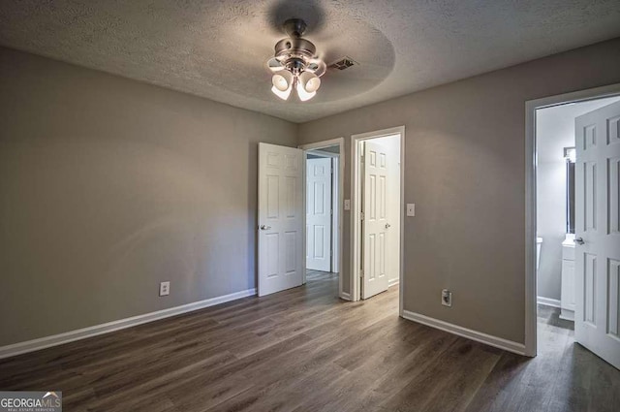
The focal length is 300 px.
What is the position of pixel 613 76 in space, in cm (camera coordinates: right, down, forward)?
(208, -89, 203)

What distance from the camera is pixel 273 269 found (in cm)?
394

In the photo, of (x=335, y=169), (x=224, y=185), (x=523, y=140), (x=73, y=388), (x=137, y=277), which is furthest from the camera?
(x=335, y=169)

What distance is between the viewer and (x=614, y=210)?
2201 mm

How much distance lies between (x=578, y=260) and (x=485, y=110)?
154cm

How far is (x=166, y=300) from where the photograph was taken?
3094mm

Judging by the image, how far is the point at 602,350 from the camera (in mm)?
2268

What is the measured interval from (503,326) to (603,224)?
3.60 ft

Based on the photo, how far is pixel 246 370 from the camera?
83.7 inches

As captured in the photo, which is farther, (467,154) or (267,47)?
(467,154)

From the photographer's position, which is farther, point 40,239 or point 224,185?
point 224,185

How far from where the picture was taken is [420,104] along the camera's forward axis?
3.02 metres

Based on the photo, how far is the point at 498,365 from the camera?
2207 mm

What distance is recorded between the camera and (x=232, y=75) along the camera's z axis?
2705 millimetres

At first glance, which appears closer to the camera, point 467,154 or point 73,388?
point 73,388

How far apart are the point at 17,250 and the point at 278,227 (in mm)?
2505

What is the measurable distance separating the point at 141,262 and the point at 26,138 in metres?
1.36

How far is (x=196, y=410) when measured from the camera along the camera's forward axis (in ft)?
5.66

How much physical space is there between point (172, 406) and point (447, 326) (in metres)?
2.36

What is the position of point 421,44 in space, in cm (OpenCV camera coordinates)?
(81, -116, 213)

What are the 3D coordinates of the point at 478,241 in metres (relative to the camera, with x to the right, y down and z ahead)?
(1.49, 0.32, 2.63)

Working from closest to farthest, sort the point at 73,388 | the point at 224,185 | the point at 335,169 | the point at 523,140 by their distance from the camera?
the point at 73,388
the point at 523,140
the point at 224,185
the point at 335,169

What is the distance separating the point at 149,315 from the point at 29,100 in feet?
6.98
